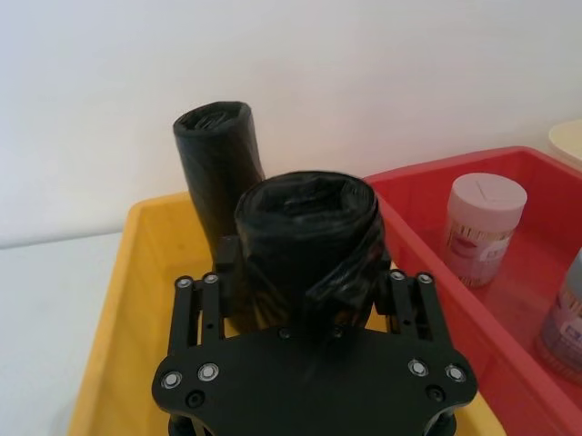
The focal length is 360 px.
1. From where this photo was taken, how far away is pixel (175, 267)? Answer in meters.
Roughly 0.354 metres
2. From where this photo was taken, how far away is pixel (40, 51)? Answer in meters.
Roughly 0.297 metres
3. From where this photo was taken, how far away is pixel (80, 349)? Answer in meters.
Roughly 0.291 metres
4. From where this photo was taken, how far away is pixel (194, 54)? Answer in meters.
Roughly 0.306 metres
